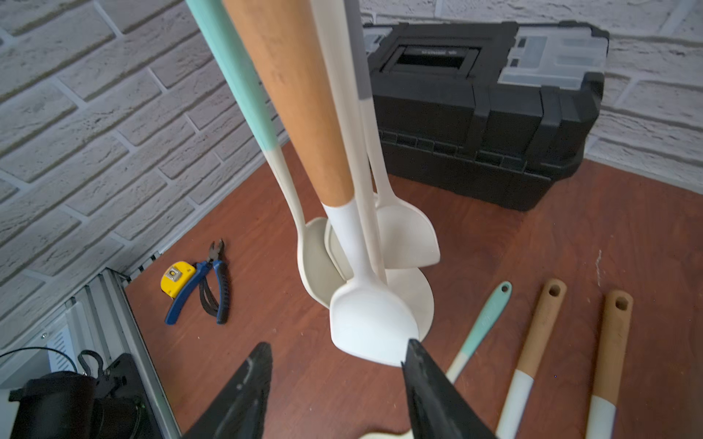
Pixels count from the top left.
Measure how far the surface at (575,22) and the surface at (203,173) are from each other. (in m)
roughly 0.714m
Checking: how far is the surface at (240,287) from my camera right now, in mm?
roughly 434mm
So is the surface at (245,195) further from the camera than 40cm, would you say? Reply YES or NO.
YES
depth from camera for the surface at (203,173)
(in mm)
roughly 600mm
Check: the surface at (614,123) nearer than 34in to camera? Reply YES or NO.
YES
